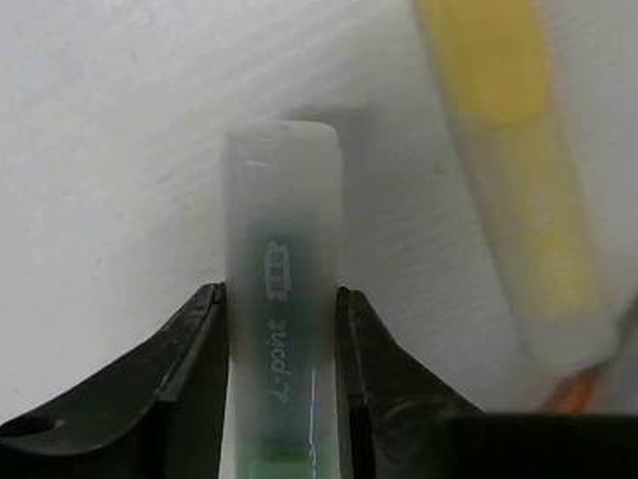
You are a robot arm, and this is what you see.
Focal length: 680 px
<question>I need the actual distance from the spot at pixel (405,258) to the spot at pixel (323,121), not the on-screen one.</question>
<answer>43 millimeters</answer>
<question>I need the actual distance from the spot at pixel (407,31) to the spot at pixel (26,124), not the on-screen one.</question>
<answer>96 millimeters</answer>
<question>I need the actual distance from the spot at pixel (30,19) to the spot at pixel (386,297), not the on-screen one.</question>
<answer>113 millimeters</answer>
<question>Looking at this photo, what's the depth of the spot at pixel (26,124)?</question>
<answer>165 millimeters</answer>
<question>Where along the depth axis is the spot at pixel (405,258), counting from the camera?</question>
<answer>179 millimeters</answer>
<question>Out of the spot at pixel (407,31) and the spot at pixel (386,297), which one is the farther away?</question>
<answer>the spot at pixel (386,297)</answer>
